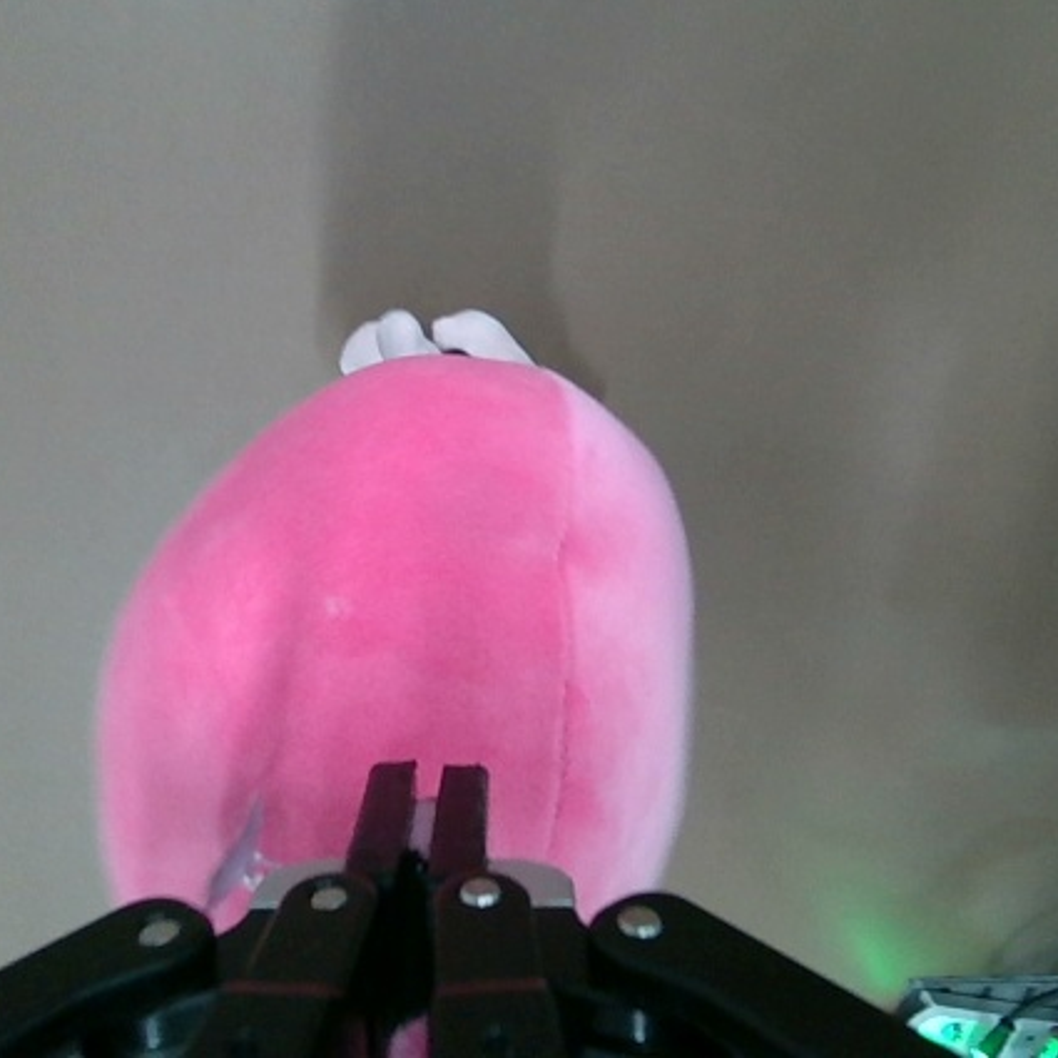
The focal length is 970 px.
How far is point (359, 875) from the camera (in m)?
0.12
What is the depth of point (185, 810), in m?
0.16
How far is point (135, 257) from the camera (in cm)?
48.6
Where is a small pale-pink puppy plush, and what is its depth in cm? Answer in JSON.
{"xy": [431, 573], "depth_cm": 17.9}
